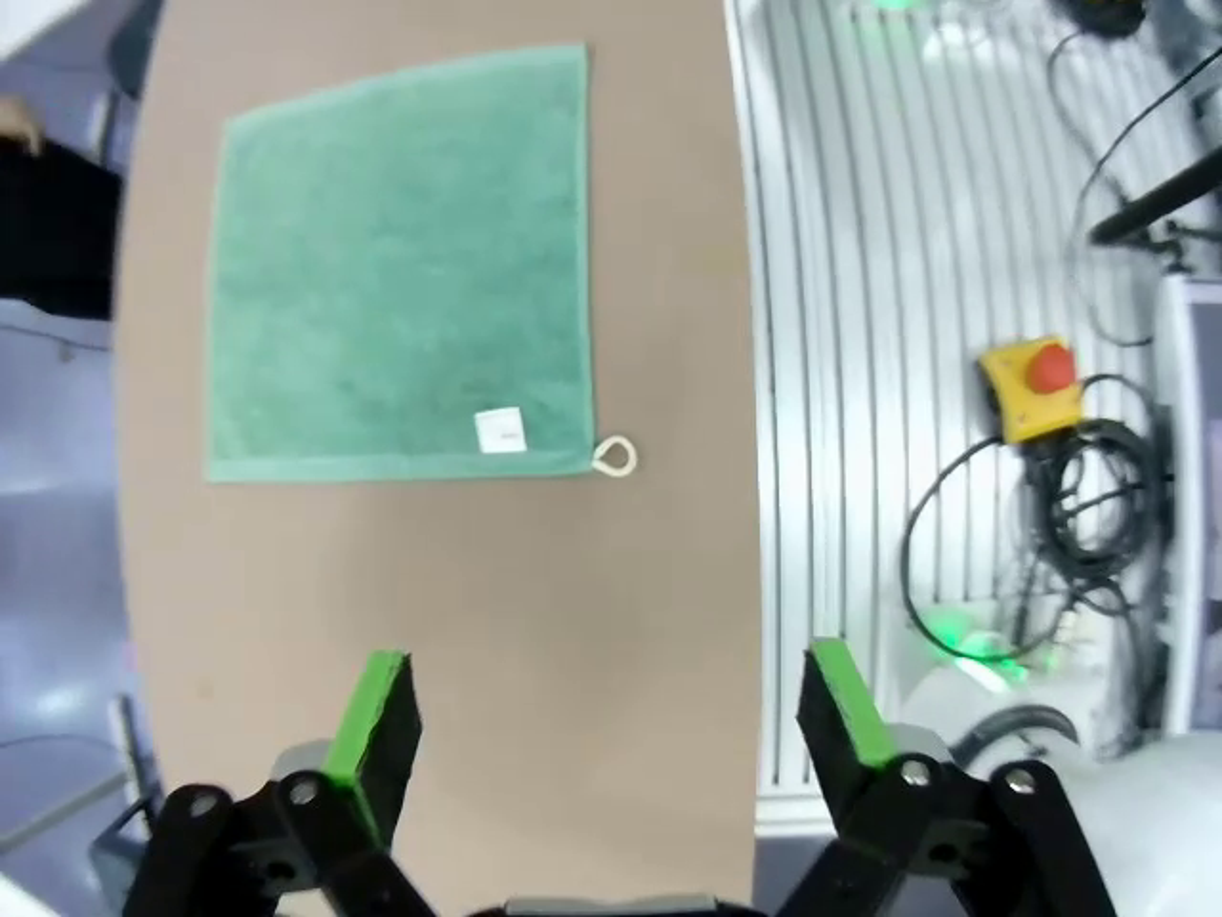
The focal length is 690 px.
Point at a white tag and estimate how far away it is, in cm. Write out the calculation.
Location: (499, 428)
Edge pixels: (477, 436), (523, 428)
Apparent size = √((523 − 477)² + (436 − 428)²) = 47 px
Real size ≈ 3.4 cm
Depth = focal length × real size ÷ apparent size = 690 × 3.4 ÷ 47 = 49.9 cm
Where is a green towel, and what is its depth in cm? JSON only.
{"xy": [401, 285], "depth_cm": 50.3}
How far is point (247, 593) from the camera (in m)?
0.543
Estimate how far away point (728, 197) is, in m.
0.460
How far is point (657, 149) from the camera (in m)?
0.466
